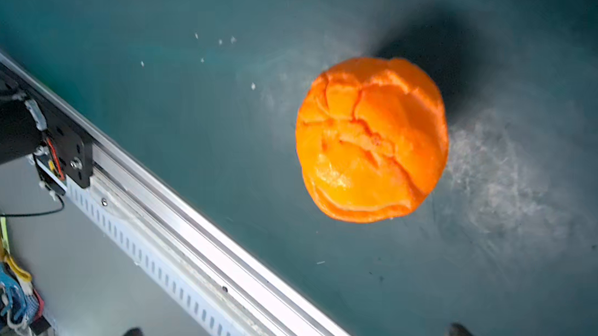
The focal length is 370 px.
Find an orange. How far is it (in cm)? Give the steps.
Position in the image: (371, 120)
Endpoints: (297, 150), (447, 127)
Size in pixels = √((447 − 297)² + (150 − 127)²) = 152 px
True size ≈ 6.3 cm
Distance from the camera = focal length × true size / size in pixels = 370 × 6.3 / 152 = 15.3 cm
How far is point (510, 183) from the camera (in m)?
0.181
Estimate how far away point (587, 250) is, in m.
0.171
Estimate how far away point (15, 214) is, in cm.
62.2
